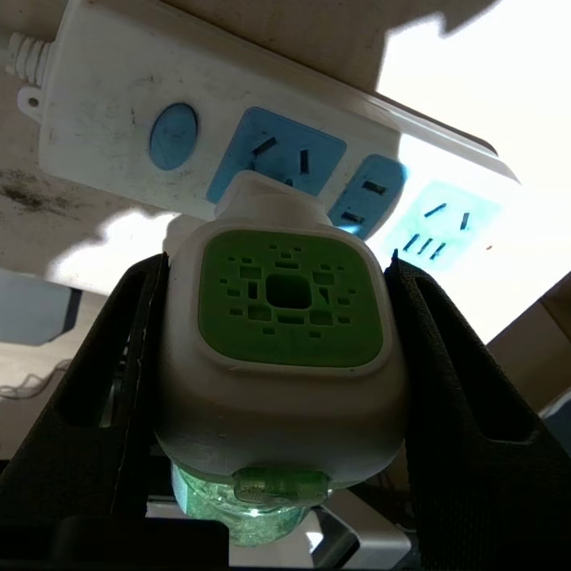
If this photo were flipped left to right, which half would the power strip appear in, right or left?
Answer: Right.
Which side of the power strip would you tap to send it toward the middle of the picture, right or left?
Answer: Left.
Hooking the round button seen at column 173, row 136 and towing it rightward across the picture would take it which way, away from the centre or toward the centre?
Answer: Toward the centre.
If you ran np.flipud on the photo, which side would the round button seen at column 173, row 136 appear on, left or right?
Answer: Left.
